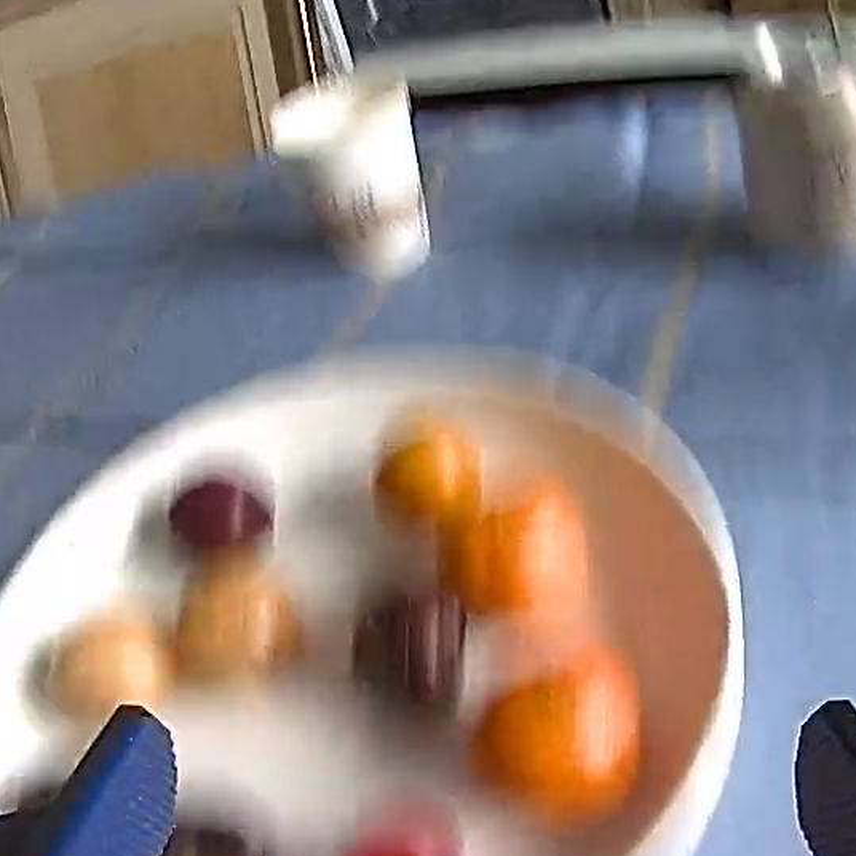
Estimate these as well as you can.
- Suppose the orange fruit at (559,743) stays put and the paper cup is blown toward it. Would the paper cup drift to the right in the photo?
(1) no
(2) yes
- (2) yes
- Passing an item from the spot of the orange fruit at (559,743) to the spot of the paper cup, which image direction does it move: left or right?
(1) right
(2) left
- (2) left
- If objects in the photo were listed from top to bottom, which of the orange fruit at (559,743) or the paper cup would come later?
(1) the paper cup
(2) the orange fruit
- (2) the orange fruit
